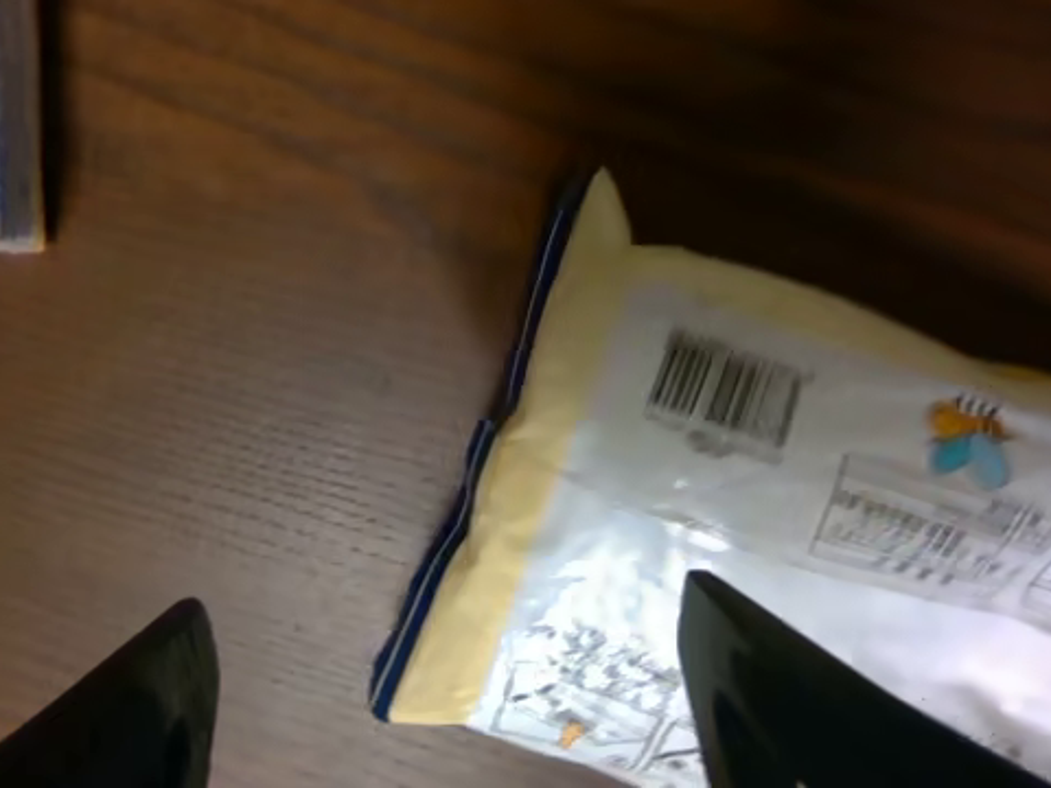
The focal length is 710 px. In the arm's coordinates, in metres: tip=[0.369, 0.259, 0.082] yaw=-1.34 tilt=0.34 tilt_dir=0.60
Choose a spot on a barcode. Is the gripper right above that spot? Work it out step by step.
Barcode: pixel (721, 386)
Going straight down, the gripper lands at: (459, 524)
Offset right in the picture ≈ 0.050 m
Offset up in the picture ≈ 0.032 m
Picture right, in the arm's axes = (cos(yaw), sin(yaw)) = (cos(-1.34), sin(-1.34)) = (0.229, -0.973)
Picture up, in the arm's axes = (-sin(yaw), cos(yaw)) = (0.973, 0.229)
Move = offset right × picture right + offset up × picture up = 0.050 × (0.229, -0.973) + 0.032 × (0.973, 0.229) = (0.043, -0.041) m
New position = tip + move = (0.369, 0.259) + (0.043, -0.041) = (0.412, 0.218) m
Distance to move = √(0.043² + (-0.041)²) = 0.059 m
Lined up (within 0.02 m)? 0.059 ≥ 0.02, so no
